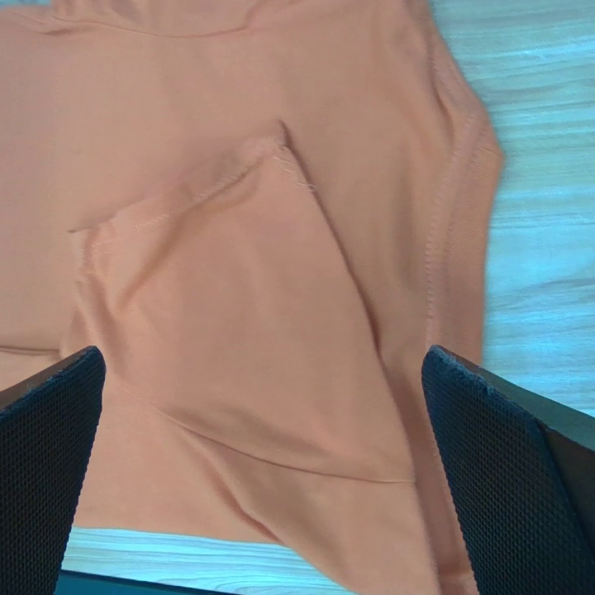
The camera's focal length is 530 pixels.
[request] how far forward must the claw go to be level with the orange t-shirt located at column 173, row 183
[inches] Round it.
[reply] 6 inches
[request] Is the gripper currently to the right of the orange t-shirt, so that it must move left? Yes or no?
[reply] Yes
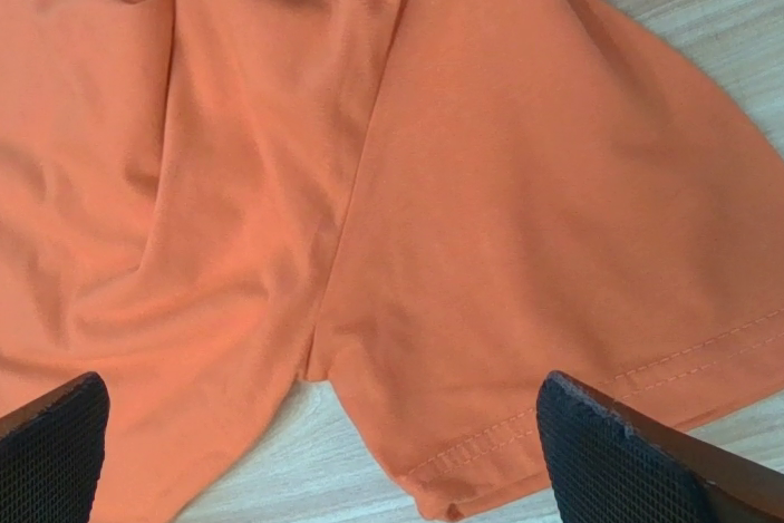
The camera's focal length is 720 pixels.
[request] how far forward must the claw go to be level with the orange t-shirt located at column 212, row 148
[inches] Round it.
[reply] 6 inches
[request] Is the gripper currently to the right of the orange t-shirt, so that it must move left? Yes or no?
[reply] Yes
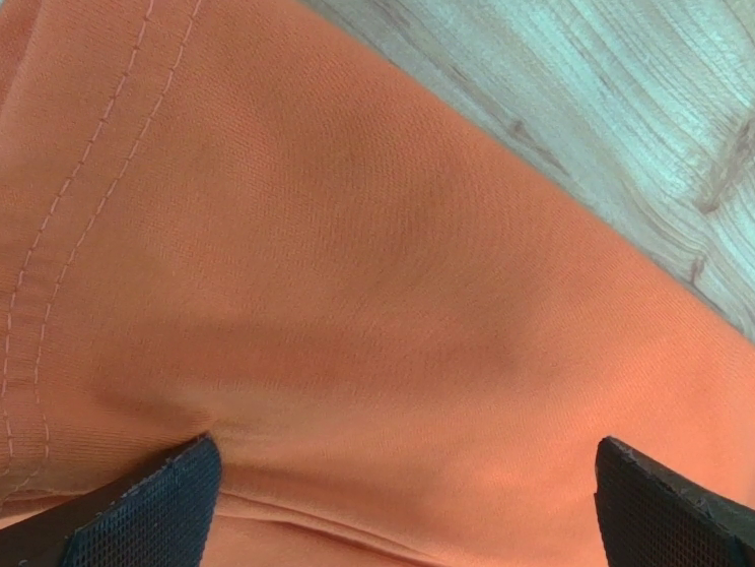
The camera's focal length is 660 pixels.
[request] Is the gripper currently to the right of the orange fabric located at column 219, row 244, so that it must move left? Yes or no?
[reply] Yes
